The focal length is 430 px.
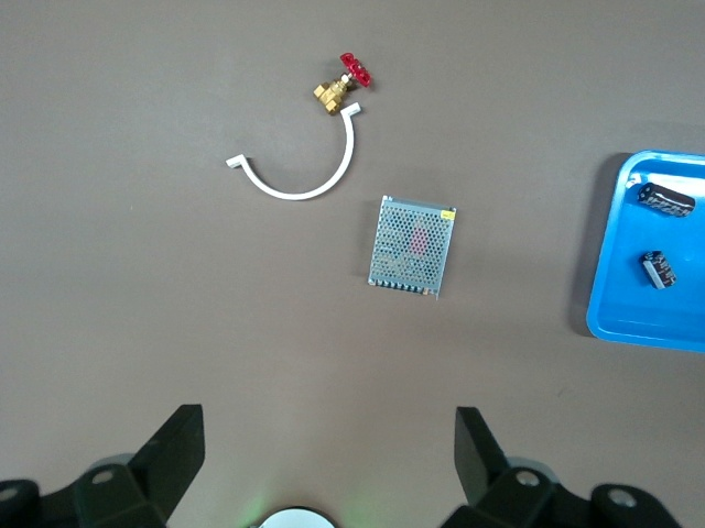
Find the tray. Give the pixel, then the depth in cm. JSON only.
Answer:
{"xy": [618, 320], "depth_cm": 61.8}

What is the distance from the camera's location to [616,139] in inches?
22.75

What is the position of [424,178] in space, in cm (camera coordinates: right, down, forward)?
(9.6, -12.7, 60.1)

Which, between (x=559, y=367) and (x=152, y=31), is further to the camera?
(x=559, y=367)

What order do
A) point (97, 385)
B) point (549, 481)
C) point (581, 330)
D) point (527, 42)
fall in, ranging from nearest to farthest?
point (549, 481)
point (527, 42)
point (581, 330)
point (97, 385)

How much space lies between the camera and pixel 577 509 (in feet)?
0.328

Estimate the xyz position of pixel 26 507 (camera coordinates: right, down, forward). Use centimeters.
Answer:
(-7.4, 5.4, 9.6)

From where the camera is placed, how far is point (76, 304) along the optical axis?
662 millimetres

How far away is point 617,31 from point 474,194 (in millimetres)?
275

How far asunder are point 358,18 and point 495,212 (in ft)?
1.061

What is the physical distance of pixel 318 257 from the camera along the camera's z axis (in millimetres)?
629

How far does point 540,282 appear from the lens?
0.619 meters

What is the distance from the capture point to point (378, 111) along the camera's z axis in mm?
587

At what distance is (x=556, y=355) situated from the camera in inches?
25.12

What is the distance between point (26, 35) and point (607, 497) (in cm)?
80.9

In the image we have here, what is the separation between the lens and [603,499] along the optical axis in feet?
0.314

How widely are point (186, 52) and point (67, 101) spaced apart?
190 millimetres

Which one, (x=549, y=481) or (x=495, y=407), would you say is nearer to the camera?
(x=549, y=481)
